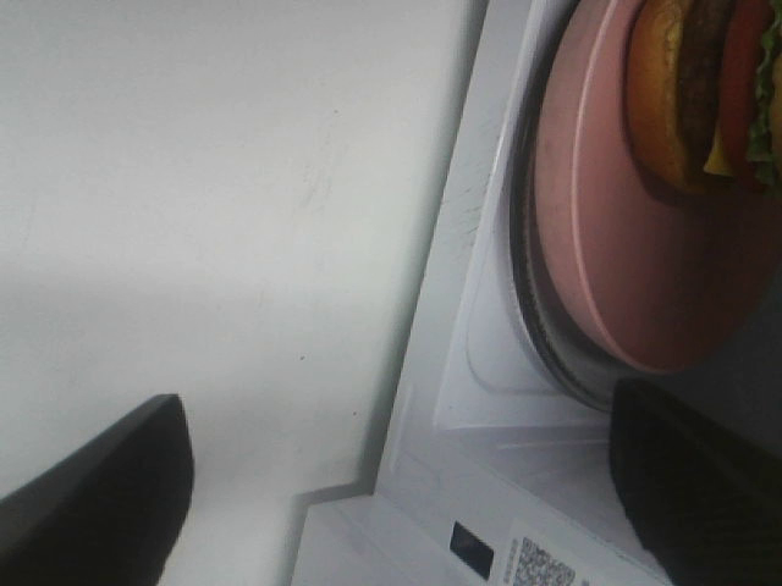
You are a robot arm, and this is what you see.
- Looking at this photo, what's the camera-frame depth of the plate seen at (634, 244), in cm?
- That's 30.0cm.
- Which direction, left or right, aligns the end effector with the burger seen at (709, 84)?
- Right, as far as I can tell.
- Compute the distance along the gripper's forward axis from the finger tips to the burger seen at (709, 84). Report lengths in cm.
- That'd be 14.8cm.
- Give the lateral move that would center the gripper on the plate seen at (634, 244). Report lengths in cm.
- Best guess: 12.2cm to the right.
